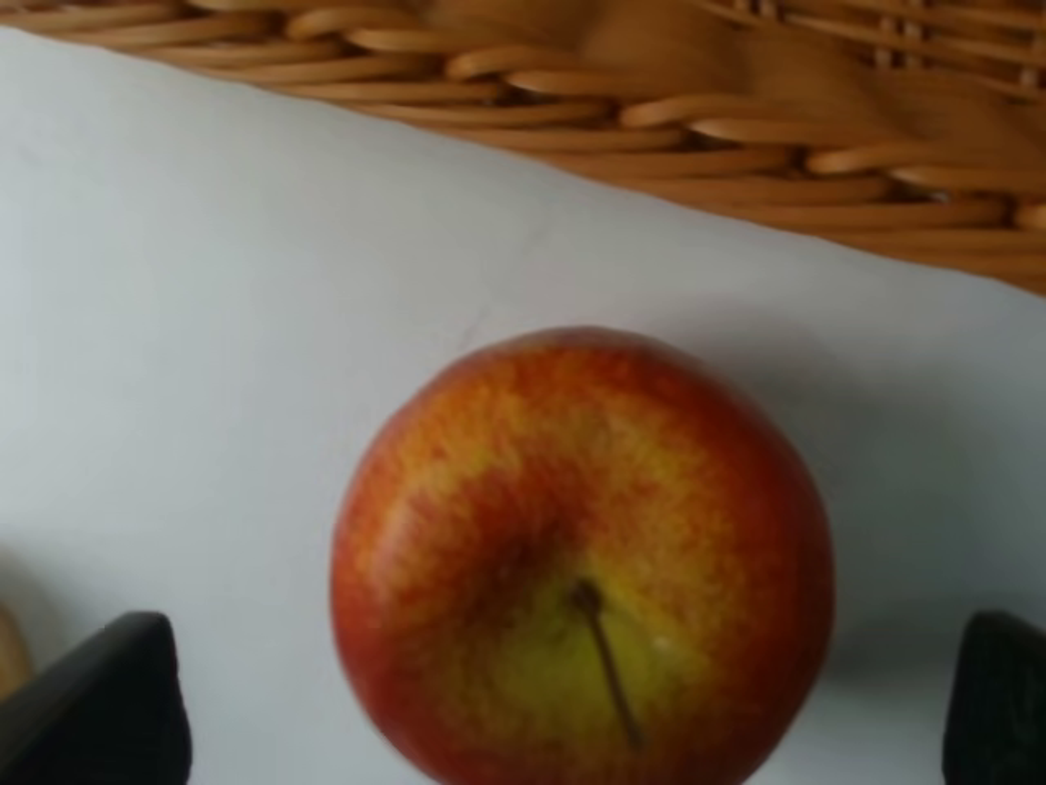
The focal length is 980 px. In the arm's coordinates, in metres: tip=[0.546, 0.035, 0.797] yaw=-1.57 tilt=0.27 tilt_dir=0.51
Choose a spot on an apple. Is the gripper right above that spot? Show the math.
Apple: at (581, 556)
Spot straight below the gripper: (570, 603)
Offset right in the picture ≈ 0.001 m
Offset up in the picture ≈ 0.006 m
Picture right, in the arm's axes = (cos(yaw), sin(yaw)) = (cos(-1.57), sin(-1.57)) = (0.001, -1.000)
Picture up, in the arm's axes = (-sin(yaw), cos(yaw)) = (1.000, 0.001)
Move = offset right × picture right + offset up × picture up = 0.001 × (0.001, -1.000) + 0.006 × (1.000, 0.001) = (0.006, -0.001) m
New position = tip + move = (0.546, 0.035) + (0.006, -0.001) = (0.552, 0.034) m
Length of the move = √(0.006² + (-0.001)²) = 0.006 m
Lined up (within 0.02 m)? 0.006 < 0.02, so yes
